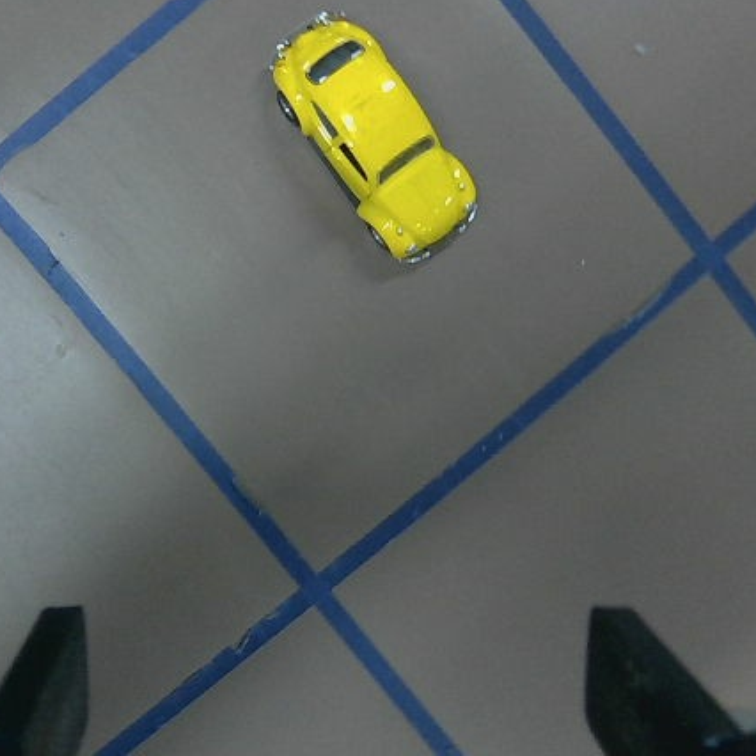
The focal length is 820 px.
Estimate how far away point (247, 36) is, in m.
0.370
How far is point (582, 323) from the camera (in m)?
0.384
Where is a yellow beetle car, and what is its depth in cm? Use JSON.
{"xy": [341, 91], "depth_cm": 34.4}
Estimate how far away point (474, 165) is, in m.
0.379
